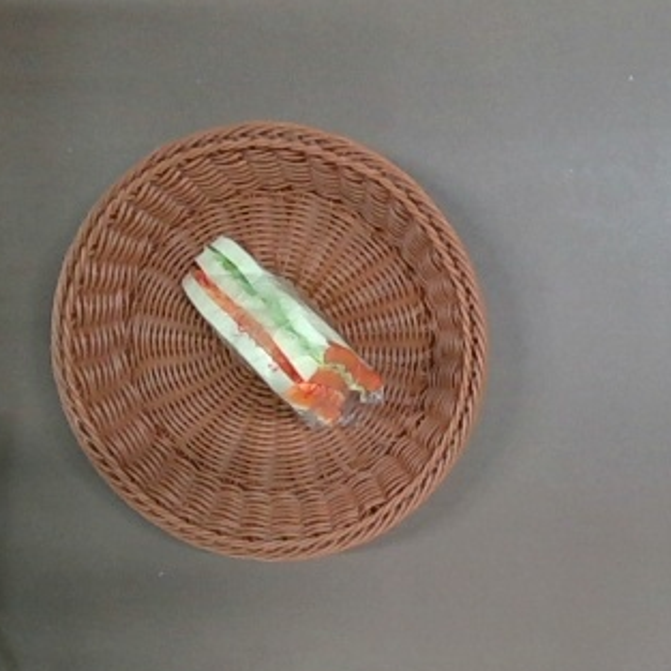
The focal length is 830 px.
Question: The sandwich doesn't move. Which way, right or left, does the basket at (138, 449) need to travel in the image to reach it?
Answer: right

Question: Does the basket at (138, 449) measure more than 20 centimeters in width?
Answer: yes

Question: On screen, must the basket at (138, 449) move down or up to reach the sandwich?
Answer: up

